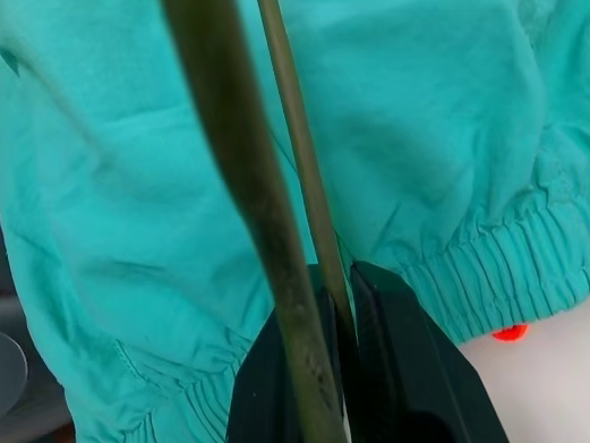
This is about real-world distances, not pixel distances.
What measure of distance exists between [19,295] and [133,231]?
5.1cm

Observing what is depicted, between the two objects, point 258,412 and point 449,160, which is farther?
point 449,160

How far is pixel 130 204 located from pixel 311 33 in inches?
2.51

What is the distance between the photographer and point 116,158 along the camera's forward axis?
0.116 m

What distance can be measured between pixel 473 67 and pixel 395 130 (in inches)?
1.03

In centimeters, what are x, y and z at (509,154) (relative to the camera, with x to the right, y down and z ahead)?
(5.4, -1.7, 11.3)

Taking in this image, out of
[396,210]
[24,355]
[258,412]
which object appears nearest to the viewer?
[258,412]

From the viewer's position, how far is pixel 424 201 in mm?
112

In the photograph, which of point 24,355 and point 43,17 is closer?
point 43,17

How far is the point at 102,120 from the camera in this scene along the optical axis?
0.118 meters

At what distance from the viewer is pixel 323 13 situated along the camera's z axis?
0.113 m

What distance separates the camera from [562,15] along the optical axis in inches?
5.03

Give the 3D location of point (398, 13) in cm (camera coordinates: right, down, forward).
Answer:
(2.6, -5.3, 11.4)

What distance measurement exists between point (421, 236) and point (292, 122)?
0.044 metres

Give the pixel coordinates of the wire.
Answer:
(219, 133)

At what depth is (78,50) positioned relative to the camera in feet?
0.394

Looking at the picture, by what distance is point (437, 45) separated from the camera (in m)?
0.112

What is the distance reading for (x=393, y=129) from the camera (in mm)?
109
